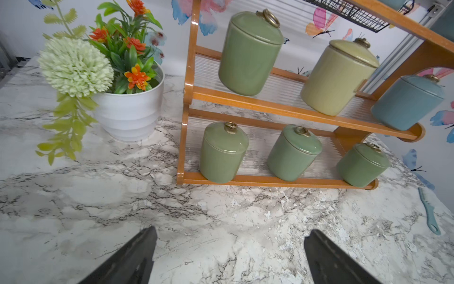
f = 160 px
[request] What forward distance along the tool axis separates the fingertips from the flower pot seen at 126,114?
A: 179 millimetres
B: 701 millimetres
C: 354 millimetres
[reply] A
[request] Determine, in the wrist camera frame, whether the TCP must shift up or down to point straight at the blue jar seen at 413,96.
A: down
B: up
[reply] B
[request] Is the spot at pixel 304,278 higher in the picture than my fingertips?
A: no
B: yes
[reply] A
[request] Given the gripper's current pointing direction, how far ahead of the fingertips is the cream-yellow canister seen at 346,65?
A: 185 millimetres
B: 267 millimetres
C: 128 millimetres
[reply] A
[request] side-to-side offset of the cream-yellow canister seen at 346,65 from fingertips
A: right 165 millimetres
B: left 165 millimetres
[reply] A
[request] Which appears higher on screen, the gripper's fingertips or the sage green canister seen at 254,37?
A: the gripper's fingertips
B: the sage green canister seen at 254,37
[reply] B
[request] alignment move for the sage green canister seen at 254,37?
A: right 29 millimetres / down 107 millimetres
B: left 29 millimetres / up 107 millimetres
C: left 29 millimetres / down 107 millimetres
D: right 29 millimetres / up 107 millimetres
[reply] D
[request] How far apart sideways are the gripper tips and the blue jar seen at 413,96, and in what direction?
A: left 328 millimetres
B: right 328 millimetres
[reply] B
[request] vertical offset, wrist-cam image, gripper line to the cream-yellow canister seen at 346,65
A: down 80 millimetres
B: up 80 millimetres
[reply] B
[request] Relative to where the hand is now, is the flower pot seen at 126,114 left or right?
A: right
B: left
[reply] B
